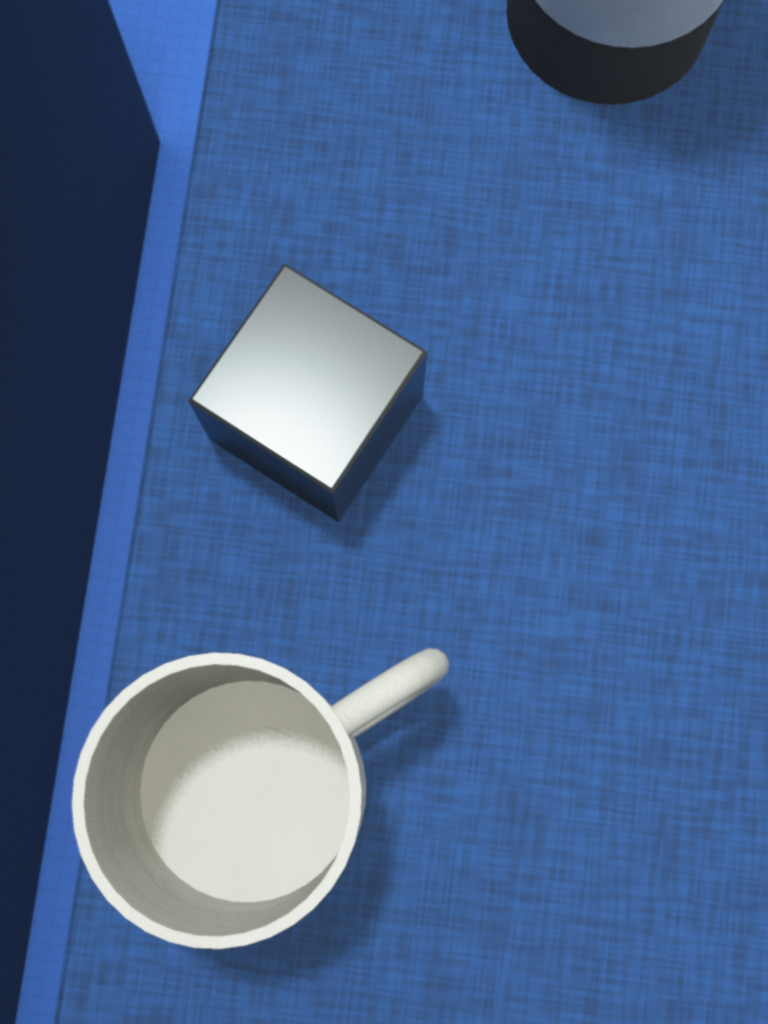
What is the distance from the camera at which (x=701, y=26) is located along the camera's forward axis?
44.8 cm

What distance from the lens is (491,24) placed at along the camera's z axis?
48.9 cm

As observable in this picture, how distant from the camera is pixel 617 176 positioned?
478 millimetres

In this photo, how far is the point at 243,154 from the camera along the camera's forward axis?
0.480 meters

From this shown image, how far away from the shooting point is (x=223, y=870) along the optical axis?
430 millimetres

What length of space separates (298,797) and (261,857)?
23 millimetres

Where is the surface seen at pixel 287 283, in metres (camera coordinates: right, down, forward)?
(-0.030, -0.072, 0.414)

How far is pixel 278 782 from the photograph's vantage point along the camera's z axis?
435 millimetres

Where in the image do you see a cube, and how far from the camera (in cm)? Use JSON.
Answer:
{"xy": [311, 392], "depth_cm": 40.8}

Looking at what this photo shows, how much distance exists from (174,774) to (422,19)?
28.8 centimetres

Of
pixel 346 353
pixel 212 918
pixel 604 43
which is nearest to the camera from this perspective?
pixel 212 918

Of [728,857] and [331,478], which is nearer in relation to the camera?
[331,478]

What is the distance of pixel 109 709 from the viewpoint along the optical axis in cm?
35.8

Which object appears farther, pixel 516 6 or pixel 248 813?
pixel 516 6

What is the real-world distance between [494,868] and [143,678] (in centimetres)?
14.6

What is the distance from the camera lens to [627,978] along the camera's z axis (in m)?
0.428

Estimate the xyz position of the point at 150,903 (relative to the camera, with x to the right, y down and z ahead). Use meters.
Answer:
(-0.065, 0.109, 0.367)

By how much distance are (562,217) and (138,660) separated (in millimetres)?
217
